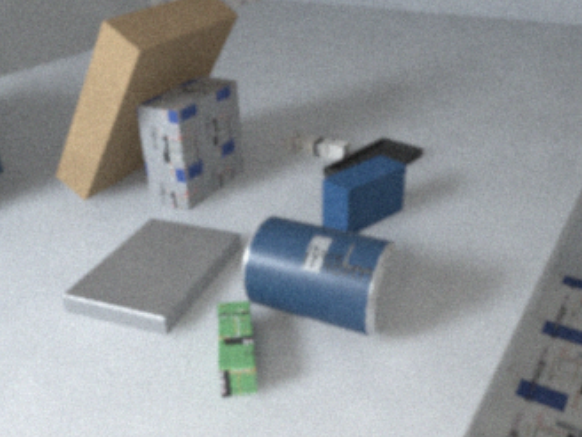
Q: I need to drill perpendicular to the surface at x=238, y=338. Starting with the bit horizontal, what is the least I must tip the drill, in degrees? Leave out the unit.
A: 90
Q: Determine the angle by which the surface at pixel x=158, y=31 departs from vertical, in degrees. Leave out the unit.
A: 57
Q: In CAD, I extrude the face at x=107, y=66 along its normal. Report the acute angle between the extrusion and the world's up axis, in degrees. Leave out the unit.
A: 90
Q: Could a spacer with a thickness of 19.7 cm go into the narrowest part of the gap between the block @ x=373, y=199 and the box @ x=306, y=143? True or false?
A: false
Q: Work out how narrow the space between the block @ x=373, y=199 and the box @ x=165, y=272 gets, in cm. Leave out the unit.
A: 9.0
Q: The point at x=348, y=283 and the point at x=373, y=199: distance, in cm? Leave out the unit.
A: 19.0
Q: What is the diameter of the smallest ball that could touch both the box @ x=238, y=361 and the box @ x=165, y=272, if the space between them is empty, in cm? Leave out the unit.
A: 3.6
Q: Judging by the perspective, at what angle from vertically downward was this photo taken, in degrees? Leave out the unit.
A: 61
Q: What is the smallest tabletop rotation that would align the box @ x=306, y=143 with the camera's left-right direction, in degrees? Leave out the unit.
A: 28
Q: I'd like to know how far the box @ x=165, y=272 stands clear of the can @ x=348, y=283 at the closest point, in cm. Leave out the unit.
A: 4.8
